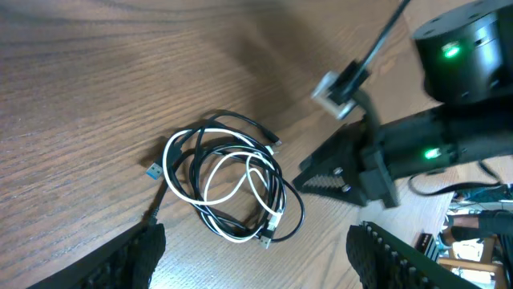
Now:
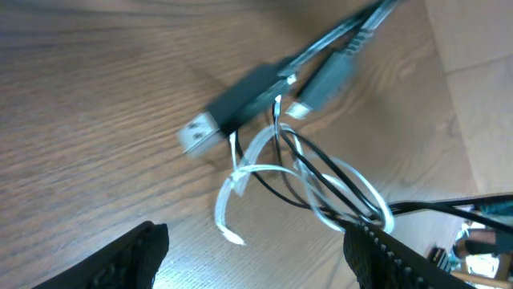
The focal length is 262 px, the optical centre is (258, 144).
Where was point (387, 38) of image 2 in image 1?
[367, 36]
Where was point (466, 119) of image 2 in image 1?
hidden
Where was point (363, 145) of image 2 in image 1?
hidden
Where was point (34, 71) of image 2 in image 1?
[33, 79]
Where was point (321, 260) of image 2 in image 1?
[317, 251]
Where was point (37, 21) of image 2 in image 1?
[33, 31]
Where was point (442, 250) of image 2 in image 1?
[430, 235]
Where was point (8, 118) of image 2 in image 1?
[9, 126]
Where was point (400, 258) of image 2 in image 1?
on the gripper
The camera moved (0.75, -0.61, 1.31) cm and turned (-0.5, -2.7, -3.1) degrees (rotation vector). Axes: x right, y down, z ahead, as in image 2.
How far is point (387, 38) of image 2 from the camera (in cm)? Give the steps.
Same point in image 1: (367, 36)
Lens distortion: small
Corrected for the turn = (367, 36) rotated by (0.5, 2.7, 3.1) degrees = (388, 37)
Disparity in x = 388 - 387 = 1 px, too small to triangulate
Depth ≈ 56.4 cm
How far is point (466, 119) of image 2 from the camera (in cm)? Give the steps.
Same point in image 1: hidden, so can't triangulate
Depth ≈ 75.1 cm
